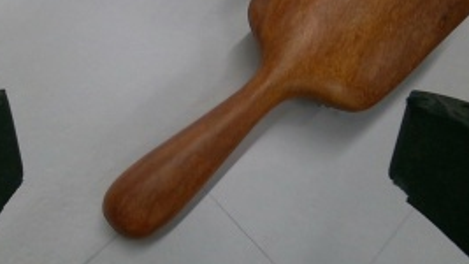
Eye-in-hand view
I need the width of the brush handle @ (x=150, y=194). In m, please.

0.024 metres.

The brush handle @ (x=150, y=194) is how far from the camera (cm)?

16.5 centimetres.

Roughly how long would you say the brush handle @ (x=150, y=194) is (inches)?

3.8 inches.

